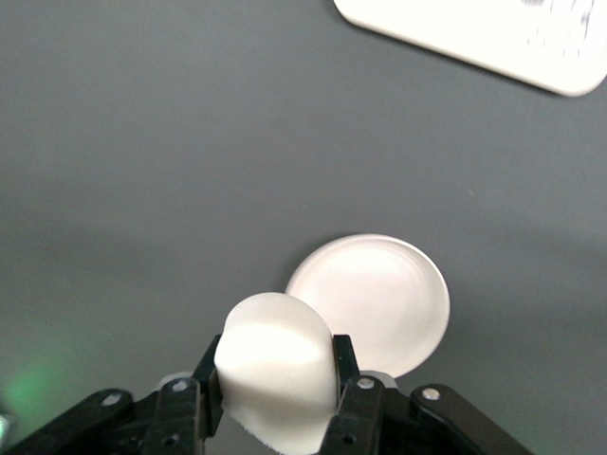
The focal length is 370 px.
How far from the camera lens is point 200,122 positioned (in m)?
0.408

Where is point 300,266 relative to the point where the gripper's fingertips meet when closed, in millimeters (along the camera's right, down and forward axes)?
(3, -21, 265)

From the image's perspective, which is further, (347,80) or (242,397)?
(347,80)

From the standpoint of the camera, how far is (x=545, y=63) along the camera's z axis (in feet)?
1.265

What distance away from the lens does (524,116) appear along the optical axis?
1.330 ft

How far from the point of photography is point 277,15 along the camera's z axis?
38.0 centimetres

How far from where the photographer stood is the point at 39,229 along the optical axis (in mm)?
441

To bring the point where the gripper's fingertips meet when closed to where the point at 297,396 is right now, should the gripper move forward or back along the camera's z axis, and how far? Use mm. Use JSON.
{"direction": "back", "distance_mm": 34}

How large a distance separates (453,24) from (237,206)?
0.995 feet

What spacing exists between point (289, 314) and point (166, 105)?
343mm

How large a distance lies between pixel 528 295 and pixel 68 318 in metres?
0.592

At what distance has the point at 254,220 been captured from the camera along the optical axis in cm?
43.8

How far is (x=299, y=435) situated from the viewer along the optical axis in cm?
13.1

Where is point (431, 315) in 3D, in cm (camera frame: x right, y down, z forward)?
(15.5, 10.4, 45.6)

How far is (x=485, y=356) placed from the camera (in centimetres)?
48.7

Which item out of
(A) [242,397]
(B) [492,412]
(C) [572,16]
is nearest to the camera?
(A) [242,397]

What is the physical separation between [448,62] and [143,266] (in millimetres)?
424

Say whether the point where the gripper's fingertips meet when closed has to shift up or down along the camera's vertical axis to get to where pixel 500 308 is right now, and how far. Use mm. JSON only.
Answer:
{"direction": "down", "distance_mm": 37}

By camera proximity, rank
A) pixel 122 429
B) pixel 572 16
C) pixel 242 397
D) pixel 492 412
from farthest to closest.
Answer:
1. pixel 492 412
2. pixel 572 16
3. pixel 242 397
4. pixel 122 429

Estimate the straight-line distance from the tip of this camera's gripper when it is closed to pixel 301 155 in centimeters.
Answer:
29.4

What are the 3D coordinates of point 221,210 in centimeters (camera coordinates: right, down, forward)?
(-10.0, -2.4, 43.5)

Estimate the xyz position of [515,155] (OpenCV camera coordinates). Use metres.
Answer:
(0.239, -0.086, 0.417)

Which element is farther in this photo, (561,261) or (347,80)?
(561,261)

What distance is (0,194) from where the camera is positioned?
430mm

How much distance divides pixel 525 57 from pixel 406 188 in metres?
0.182

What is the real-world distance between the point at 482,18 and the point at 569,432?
560mm

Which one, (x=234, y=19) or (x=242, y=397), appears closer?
(x=242, y=397)
